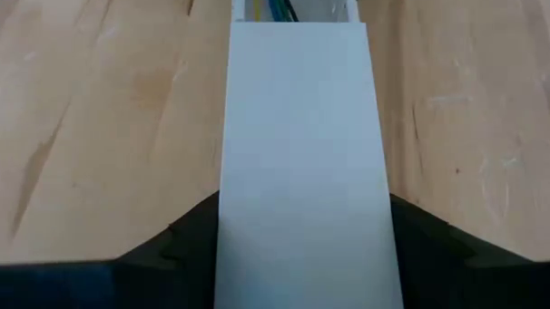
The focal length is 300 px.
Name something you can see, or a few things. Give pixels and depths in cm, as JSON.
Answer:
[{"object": "flat white cover", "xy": [301, 166], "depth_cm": 8.5}]

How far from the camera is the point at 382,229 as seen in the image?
0.262ft

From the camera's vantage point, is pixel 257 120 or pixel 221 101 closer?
pixel 257 120

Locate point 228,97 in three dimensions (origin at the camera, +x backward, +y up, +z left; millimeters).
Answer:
(-92, 18, 14)

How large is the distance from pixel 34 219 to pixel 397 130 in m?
0.166

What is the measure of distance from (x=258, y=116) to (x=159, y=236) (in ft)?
0.142

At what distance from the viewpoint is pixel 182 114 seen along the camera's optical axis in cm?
13.9

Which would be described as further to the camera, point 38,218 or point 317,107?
point 38,218

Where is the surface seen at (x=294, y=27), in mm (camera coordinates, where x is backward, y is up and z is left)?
(-102, 44, -7)

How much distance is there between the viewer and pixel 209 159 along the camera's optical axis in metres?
0.133

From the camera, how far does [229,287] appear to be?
0.239 feet

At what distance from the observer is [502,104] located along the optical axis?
0.550 ft

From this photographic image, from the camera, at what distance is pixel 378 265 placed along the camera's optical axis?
76mm

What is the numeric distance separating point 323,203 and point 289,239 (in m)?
0.014

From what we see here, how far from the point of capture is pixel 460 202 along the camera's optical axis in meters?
0.143

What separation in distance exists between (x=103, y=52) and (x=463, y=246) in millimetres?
167

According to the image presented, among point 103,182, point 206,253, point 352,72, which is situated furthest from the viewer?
point 103,182

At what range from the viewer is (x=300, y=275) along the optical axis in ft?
0.246
